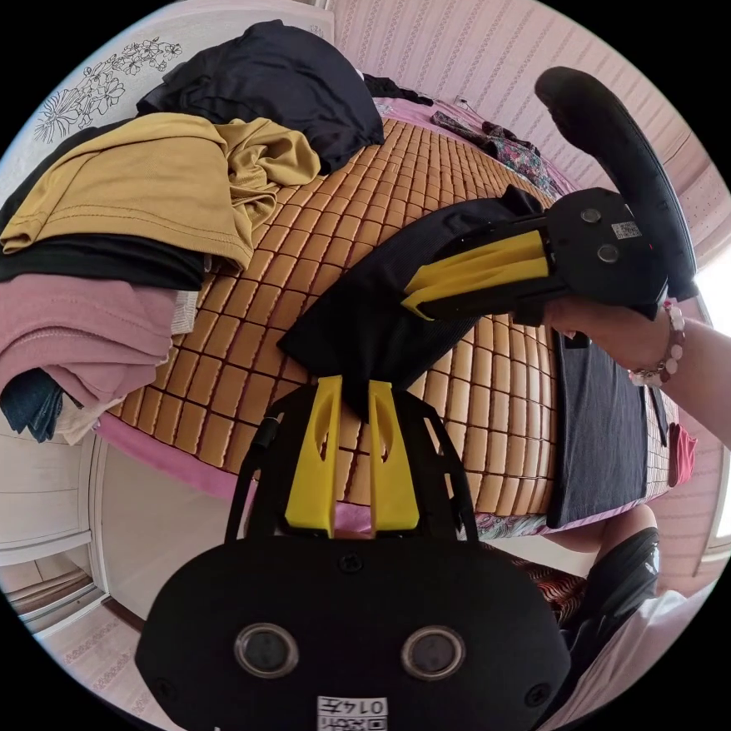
Query: For this image, determine the depth of the spot at (268, 246).
Result: 0.211 metres
Query: How far does the camera sit from the spot at (169, 324)?
Result: 0.138 metres
Query: Camera-to-spot at (544, 390) range?
Result: 0.222 metres
Query: How far apart are the spot at (268, 246) and the spot at (169, 324) in real space, point to point?
Result: 0.126 metres
Query: Which one is less deep in the scene, the spot at (437, 235) or the spot at (411, 500)?
Result: The spot at (411, 500)
